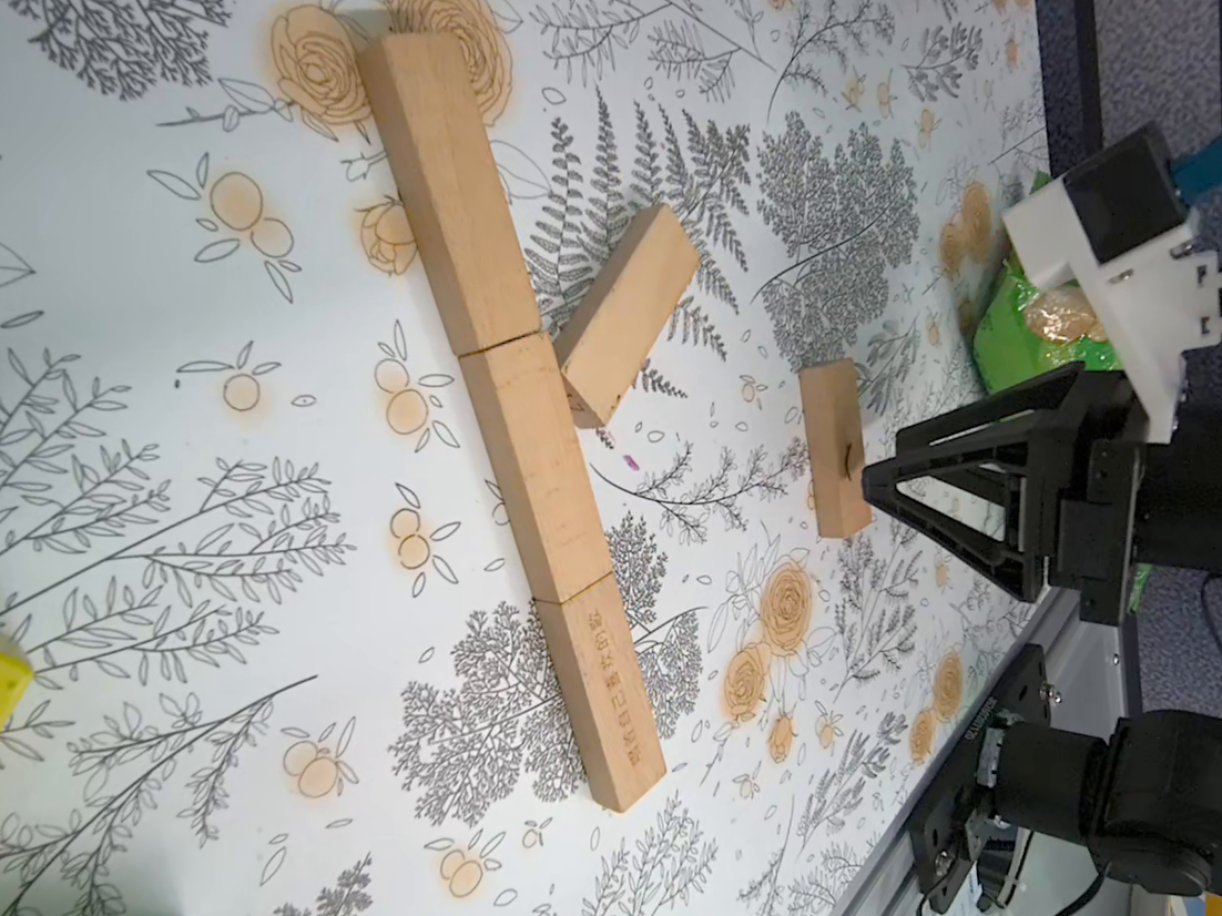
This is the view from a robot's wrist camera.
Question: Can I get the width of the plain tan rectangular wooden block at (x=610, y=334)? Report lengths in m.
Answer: 0.027

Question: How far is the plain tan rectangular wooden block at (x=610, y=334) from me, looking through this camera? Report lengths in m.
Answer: 0.241

